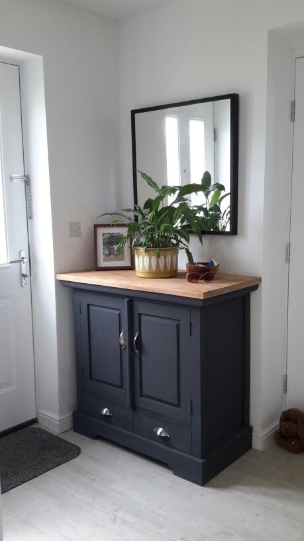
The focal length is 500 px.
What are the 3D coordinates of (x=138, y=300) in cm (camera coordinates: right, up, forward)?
(-7, -15, 251)

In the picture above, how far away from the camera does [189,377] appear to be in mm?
2346

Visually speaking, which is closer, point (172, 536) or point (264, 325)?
point (172, 536)

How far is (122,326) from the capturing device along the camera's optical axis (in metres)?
2.60

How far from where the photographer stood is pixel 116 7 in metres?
2.84

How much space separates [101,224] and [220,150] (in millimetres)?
829

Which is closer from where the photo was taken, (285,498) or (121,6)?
(285,498)

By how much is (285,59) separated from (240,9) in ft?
1.09

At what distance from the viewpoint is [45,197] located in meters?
2.80

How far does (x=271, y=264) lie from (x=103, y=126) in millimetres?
1323

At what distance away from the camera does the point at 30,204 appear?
9.45 feet

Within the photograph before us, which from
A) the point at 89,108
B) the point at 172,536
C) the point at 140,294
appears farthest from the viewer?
the point at 89,108

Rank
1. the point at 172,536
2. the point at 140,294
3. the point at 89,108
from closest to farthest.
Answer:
the point at 172,536
the point at 140,294
the point at 89,108

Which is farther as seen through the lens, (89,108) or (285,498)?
(89,108)

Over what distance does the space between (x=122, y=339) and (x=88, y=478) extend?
0.69 meters

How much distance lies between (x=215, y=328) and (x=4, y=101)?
167cm

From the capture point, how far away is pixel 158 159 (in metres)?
2.93

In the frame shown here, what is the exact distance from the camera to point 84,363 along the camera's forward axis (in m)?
2.86

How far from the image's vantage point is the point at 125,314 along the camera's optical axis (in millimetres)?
2570

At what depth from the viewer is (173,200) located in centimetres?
271

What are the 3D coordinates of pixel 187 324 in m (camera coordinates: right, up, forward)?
(0.16, -0.25, 2.31)

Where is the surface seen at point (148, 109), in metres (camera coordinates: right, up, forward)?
(-0.02, 0.94, 2.91)

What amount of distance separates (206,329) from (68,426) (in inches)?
46.5
